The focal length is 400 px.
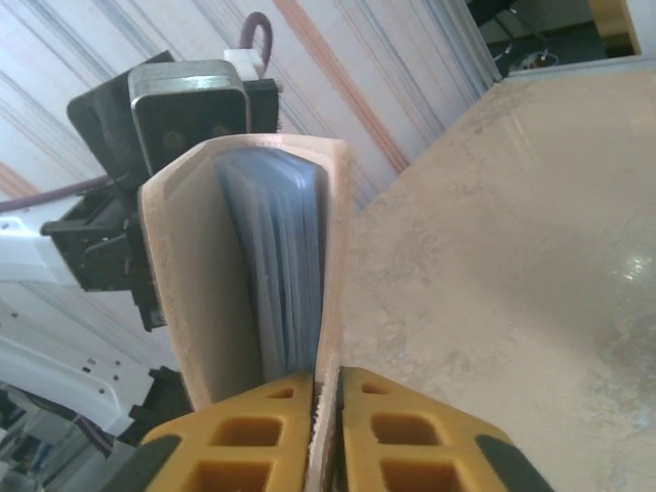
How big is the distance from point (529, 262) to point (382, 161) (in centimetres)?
44.3

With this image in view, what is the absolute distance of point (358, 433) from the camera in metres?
0.06

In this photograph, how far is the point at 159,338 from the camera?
0.77 meters

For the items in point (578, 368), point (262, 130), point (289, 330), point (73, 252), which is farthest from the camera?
point (578, 368)

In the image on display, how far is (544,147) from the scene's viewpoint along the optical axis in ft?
1.79

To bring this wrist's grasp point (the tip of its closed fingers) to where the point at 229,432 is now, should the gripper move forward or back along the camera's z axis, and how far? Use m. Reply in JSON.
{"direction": "back", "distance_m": 0.024}

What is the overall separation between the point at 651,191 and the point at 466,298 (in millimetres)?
206

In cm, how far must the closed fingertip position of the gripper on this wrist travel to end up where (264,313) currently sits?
2.3

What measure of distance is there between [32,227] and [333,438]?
0.981 ft

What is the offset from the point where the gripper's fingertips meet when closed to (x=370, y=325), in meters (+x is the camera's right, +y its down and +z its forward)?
(0.057, 0.072, 0.429)

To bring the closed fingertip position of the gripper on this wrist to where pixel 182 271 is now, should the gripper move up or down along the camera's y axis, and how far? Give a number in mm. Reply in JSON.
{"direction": "up", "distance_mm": 28}

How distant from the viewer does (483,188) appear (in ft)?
1.88

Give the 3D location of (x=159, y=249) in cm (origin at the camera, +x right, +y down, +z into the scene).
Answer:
(-3.1, 0.1, 7.5)

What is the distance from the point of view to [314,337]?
9.0 centimetres

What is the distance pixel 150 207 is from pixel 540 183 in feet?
1.74

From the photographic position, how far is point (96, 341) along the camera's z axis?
0.73 m

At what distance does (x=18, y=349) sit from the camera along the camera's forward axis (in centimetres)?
38.0

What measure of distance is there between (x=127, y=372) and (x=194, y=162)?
1.398ft

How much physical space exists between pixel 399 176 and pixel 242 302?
0.69 metres

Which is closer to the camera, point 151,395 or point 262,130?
point 262,130

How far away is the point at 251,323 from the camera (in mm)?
106

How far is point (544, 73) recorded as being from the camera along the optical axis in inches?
27.10

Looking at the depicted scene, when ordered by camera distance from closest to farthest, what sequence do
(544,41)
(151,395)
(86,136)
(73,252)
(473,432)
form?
(473,432) < (86,136) < (73,252) < (151,395) < (544,41)

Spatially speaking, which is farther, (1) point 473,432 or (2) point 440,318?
(2) point 440,318

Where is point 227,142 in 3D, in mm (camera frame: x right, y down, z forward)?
(-24, -25, 99)

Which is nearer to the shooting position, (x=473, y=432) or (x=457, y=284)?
(x=473, y=432)

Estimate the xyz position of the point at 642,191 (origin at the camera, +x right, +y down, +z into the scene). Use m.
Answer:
(0.317, -0.052, 0.401)
